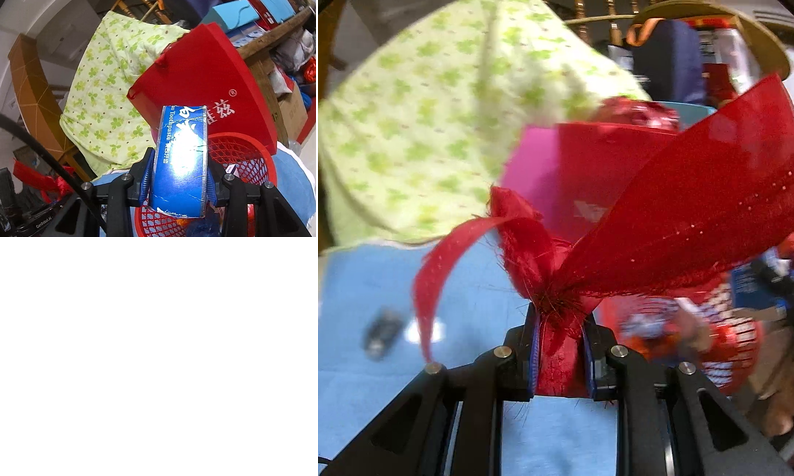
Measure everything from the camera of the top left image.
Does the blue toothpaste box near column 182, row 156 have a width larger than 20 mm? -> Yes
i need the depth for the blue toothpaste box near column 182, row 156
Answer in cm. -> About 9.8 cm
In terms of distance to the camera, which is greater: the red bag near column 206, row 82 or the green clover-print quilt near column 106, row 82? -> The green clover-print quilt
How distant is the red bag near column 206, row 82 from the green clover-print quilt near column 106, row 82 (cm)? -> About 114.6 cm
